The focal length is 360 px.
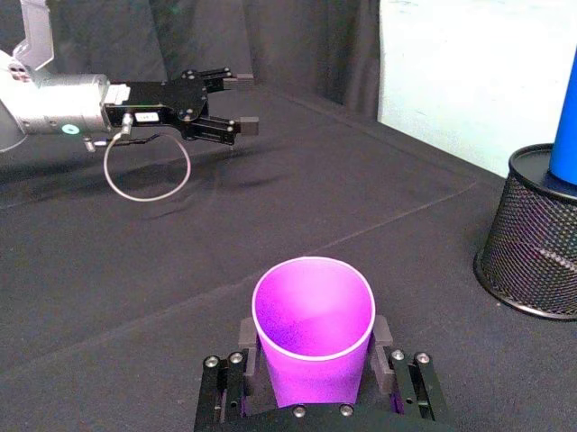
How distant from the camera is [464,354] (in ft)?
0.758

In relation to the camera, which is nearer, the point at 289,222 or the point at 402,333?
the point at 402,333

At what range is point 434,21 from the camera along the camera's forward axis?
74.5cm

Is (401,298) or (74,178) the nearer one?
(401,298)

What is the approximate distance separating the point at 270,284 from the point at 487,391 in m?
0.154

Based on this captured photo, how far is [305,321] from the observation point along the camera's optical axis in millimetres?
179

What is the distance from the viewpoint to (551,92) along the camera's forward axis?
0.579m

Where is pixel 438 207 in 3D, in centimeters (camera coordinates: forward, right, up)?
(37.3, 15.9, 1.0)

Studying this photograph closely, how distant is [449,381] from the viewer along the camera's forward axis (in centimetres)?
21.6

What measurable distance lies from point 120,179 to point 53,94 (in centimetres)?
14.8

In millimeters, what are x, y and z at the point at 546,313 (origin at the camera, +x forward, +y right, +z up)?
(246, 182, -68)

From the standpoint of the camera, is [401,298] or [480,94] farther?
[480,94]

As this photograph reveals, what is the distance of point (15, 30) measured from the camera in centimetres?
59.4

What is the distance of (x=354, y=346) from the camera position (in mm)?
139

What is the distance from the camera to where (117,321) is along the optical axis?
0.881ft

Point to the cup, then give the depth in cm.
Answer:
(312, 323), 17.9 cm

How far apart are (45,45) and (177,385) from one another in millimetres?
287

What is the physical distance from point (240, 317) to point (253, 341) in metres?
0.123
